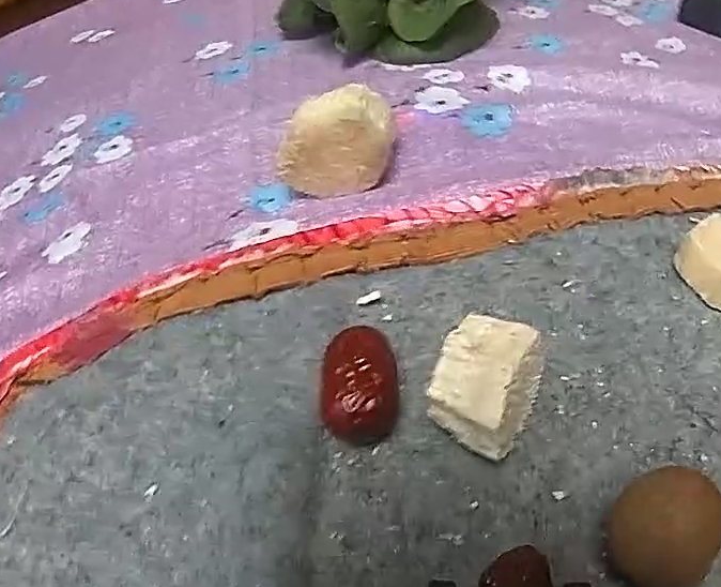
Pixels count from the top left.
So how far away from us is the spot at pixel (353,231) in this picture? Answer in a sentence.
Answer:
The spot at pixel (353,231) lies at roughly 20.2 cm from the camera.
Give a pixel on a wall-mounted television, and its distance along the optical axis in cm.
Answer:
I'd need a view that shows the wall-mounted television, and this one doesn't.
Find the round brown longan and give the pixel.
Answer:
(665,529)
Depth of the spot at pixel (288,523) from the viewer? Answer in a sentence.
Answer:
The z-distance from the camera to the spot at pixel (288,523) is 13.9 cm.
